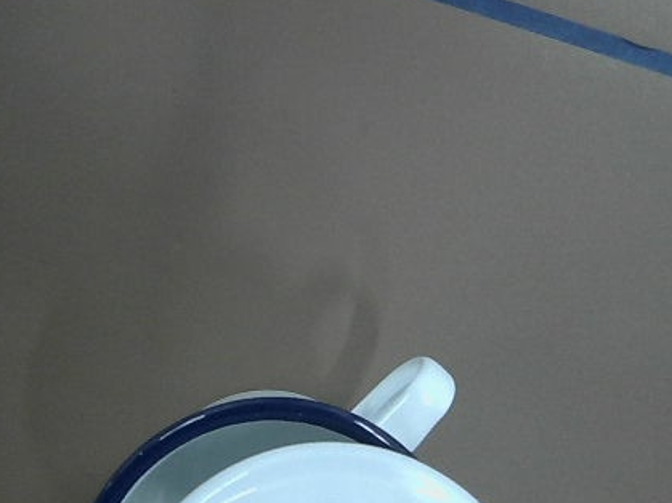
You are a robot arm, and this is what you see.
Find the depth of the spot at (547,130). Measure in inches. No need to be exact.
Depth: 13 in.
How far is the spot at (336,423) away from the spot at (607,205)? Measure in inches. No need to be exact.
My estimate is 7 in.
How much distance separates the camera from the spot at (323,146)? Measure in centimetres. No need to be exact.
The depth is 31 cm.
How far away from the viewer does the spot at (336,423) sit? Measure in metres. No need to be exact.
0.22 m or so.
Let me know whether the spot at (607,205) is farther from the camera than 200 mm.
yep
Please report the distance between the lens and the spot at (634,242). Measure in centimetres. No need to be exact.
Roughly 32 cm.
